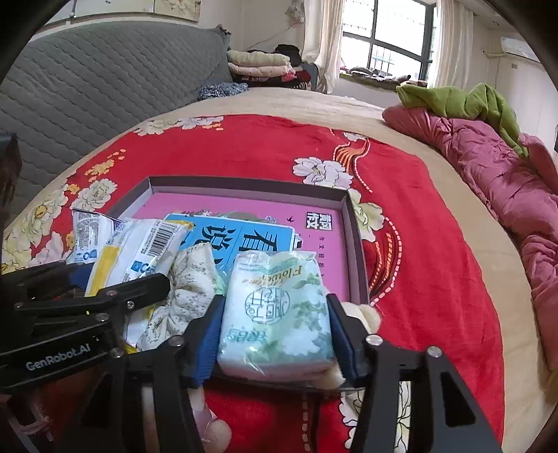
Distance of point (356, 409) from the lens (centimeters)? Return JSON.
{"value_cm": 11.0}
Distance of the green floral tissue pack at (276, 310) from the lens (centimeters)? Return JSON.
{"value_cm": 10.3}
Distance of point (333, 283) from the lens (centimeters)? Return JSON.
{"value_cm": 18.8}
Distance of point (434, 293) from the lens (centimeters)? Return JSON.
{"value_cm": 18.2}
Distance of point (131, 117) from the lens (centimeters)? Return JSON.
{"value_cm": 58.9}
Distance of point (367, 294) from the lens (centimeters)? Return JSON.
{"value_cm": 14.6}
